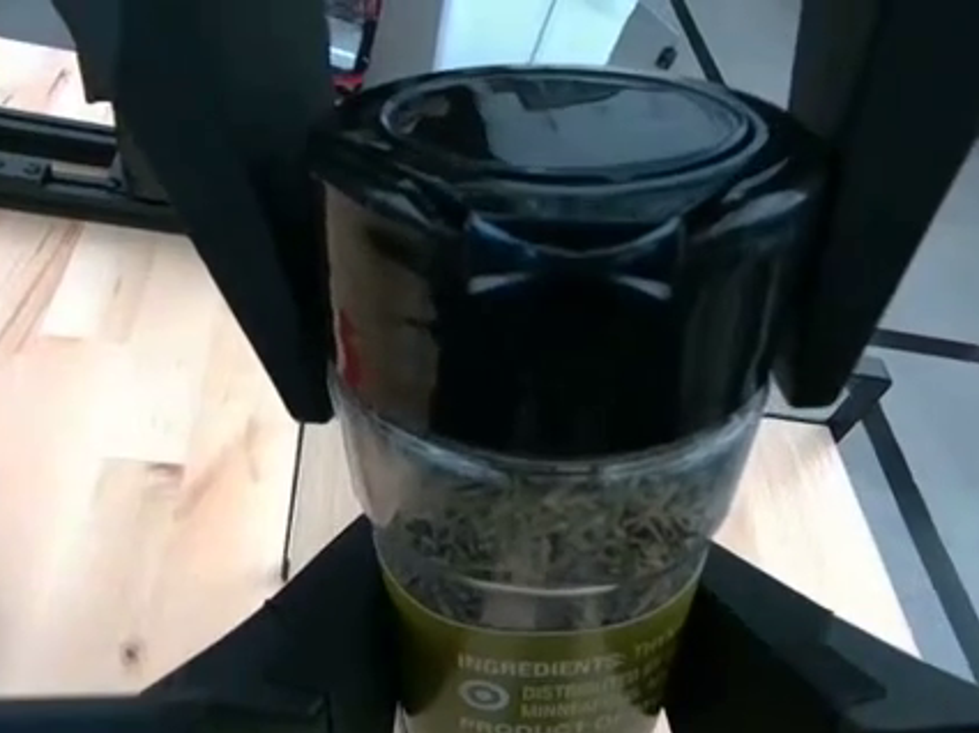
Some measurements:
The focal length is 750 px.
With respect to the gripper tips, the lateral displacement of the olive label located at (431, 692) is 1.4 centimeters to the left.
The depth of the olive label located at (431, 692) is 8.6 centimeters.
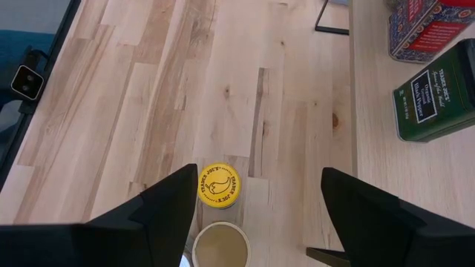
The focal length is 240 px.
With respect to the gripper tips, the lateral displacement of the yellow-lidded jar is 3.2 centimeters to the left.
The depth of the yellow-lidded jar is 25.9 centimeters.
